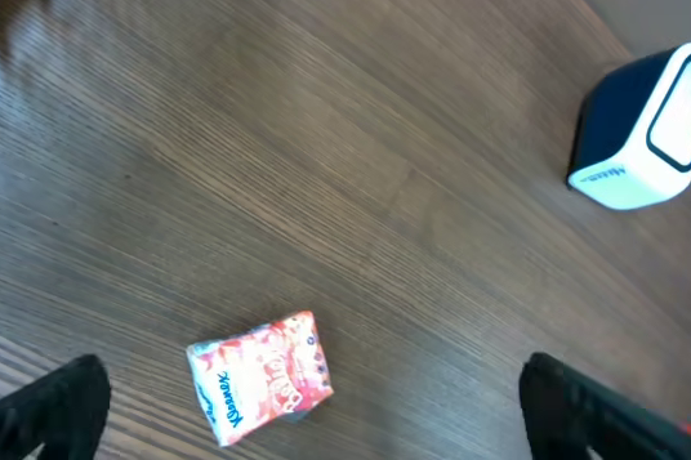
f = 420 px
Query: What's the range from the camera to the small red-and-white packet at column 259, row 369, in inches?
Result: The small red-and-white packet at column 259, row 369 sits about 8.9 inches away.
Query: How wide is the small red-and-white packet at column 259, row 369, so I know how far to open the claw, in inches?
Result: Probably around 1.9 inches.
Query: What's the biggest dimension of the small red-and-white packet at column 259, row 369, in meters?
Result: About 0.072 meters.
